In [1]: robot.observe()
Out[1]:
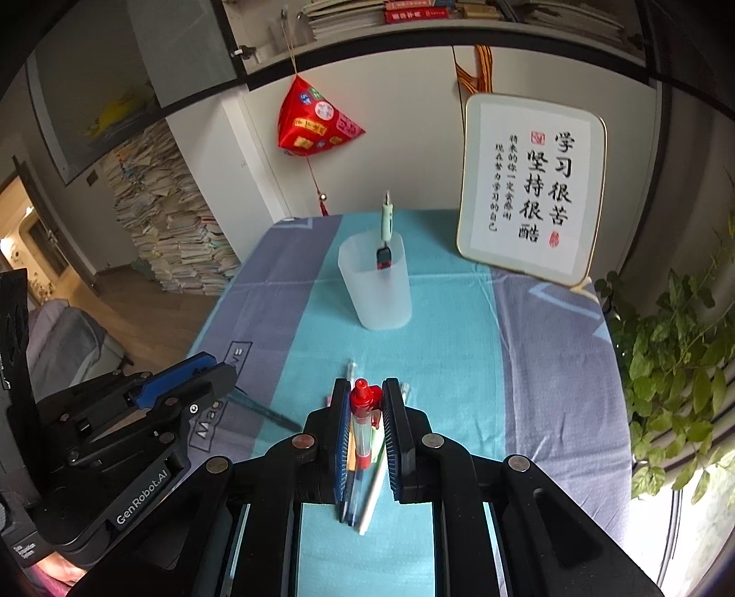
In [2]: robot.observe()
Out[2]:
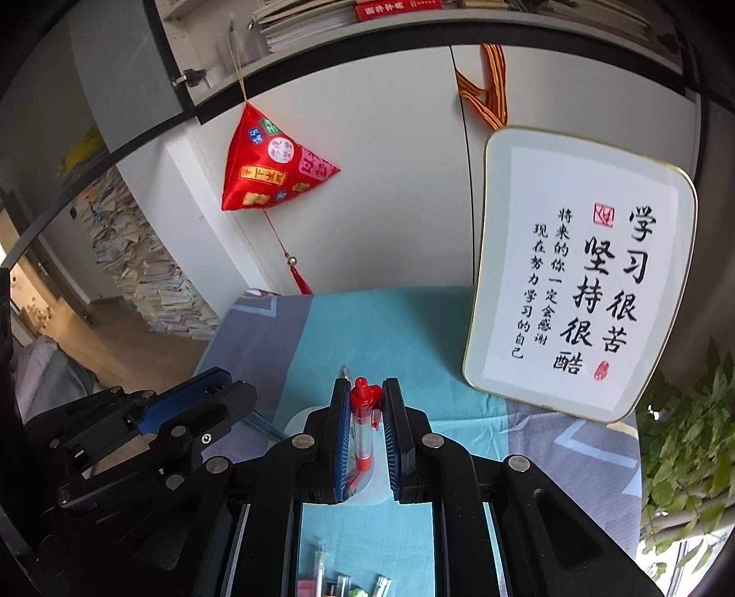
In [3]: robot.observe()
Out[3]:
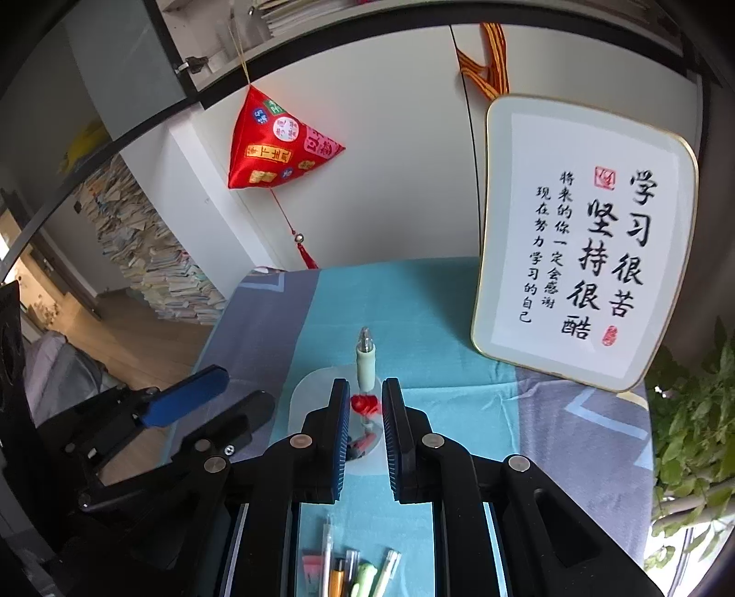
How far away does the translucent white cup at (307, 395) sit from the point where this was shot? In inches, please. About 7.7 inches
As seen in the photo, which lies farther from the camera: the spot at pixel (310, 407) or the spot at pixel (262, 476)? The spot at pixel (310, 407)
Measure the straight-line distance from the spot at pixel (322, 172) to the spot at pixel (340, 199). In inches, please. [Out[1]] About 3.7 inches
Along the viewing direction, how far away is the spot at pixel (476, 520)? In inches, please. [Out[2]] About 1.9 inches
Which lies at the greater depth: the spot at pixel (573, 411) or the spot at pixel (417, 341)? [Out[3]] The spot at pixel (417, 341)
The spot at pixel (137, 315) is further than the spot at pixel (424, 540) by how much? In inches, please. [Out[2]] About 49.4 inches
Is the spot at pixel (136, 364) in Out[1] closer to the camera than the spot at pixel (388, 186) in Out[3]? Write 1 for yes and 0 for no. 0
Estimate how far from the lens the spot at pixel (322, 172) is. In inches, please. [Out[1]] About 26.7 inches
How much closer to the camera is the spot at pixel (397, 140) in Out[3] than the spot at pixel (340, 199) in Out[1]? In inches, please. 12.4 inches
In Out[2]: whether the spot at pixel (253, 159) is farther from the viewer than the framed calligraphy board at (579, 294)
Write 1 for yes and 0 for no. 1
